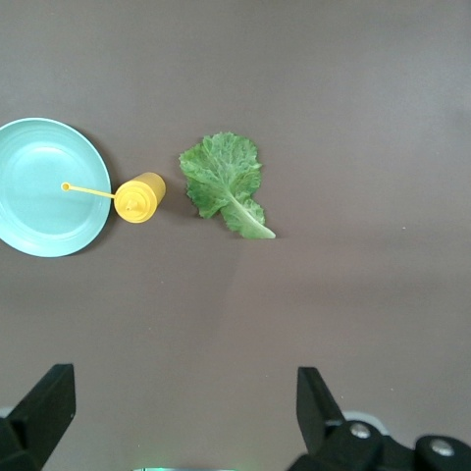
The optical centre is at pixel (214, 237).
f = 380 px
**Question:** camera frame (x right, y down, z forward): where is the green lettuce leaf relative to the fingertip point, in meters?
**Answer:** (0.025, -0.139, 0.375)

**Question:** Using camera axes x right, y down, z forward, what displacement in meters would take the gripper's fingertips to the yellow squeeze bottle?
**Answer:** (-0.072, -0.104, 0.252)

